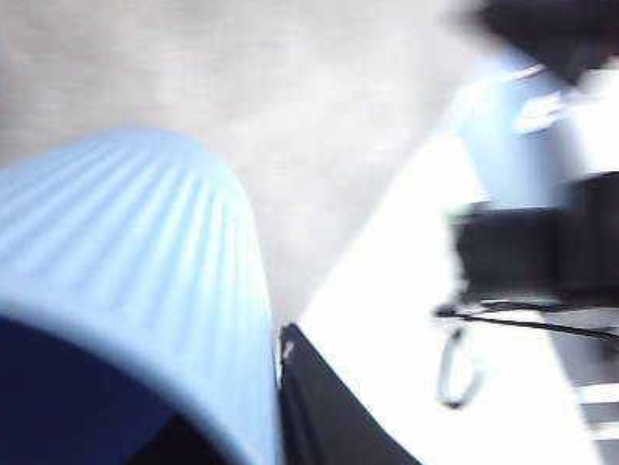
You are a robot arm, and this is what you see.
> From the camera, how far is the point at column 91, row 248?
(A) 112 millimetres
(B) 51 millimetres
(C) 76 millimetres
(D) 34 millimetres
A
> Depth to the point at column 432, row 85, please.
(A) 462 millimetres
(B) 657 millimetres
B
> So which is further, the point at column 33, row 443 or the point at column 214, row 355?
(A) the point at column 33, row 443
(B) the point at column 214, row 355
A
> Which is nearer to us in this shot, the point at column 110, row 344 or the point at column 278, row 43?
(A) the point at column 110, row 344
(B) the point at column 278, row 43
A
> How far does the camera sit from the point at column 289, row 401?
(A) 99 millimetres
(B) 207 millimetres
A
